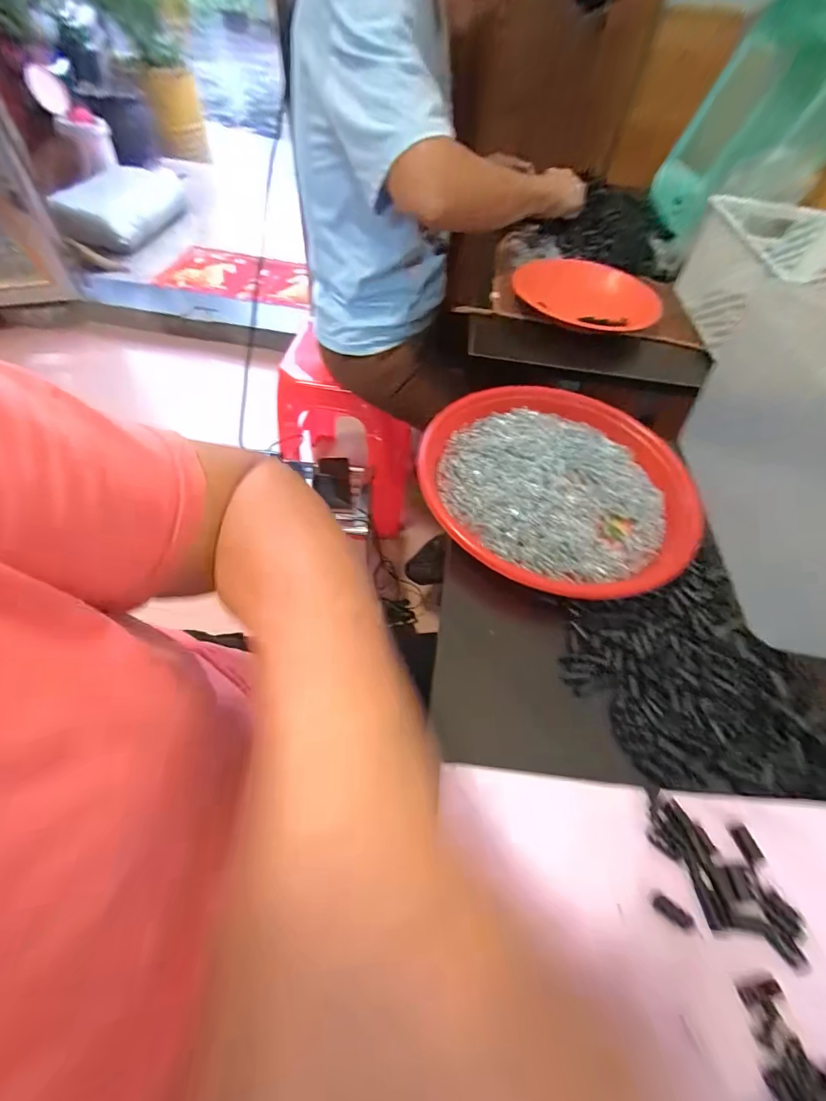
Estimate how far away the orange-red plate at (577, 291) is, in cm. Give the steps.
Opposite edges: (511, 281), (662, 309)
Real size ≈ 21.9 cm
Size in pixels = sqrt((662 - 511)^2 + (309 - 281)^2) = 154 px
Focal length ≈ 420 px
Distance from the camera = focal length * real size / size in pixels = 420 * 21.9 / 154 = 59.7 cm
